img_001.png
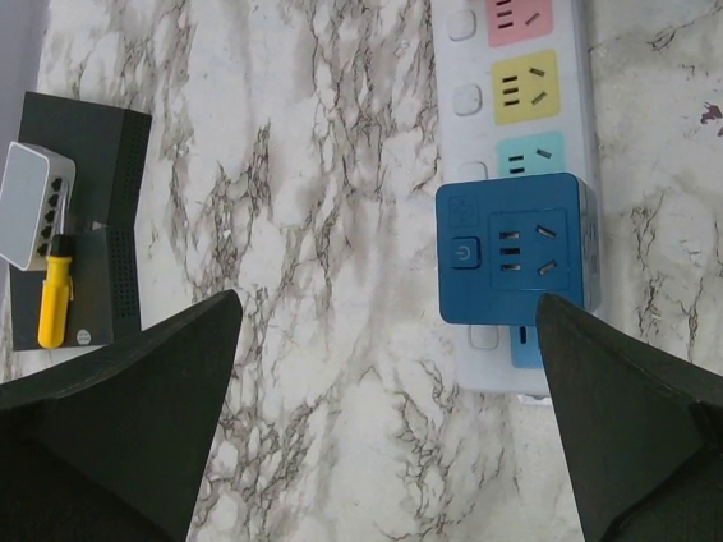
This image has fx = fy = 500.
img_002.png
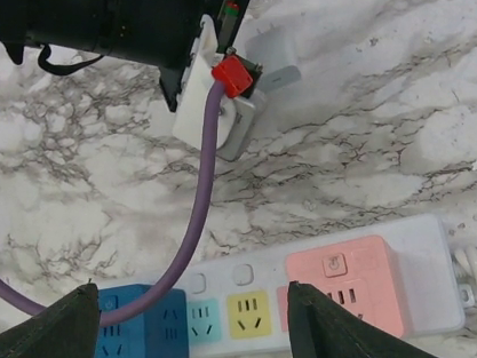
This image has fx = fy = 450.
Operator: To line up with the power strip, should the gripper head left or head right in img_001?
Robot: Right.
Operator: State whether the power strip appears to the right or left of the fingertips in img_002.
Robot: Right.
